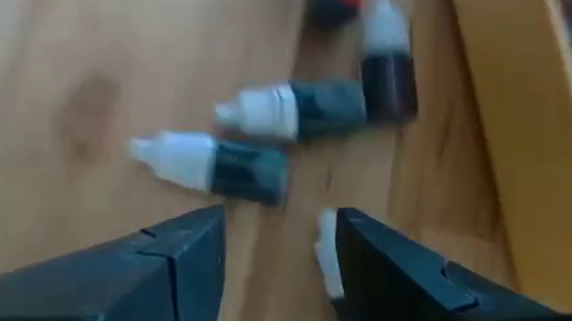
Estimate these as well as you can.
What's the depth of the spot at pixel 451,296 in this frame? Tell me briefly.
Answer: About 0.065 meters from the camera.
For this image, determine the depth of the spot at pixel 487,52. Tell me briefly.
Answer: Its depth is about 0.157 meters.
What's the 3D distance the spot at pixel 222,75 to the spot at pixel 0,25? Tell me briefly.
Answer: About 0.078 meters, straight-line.
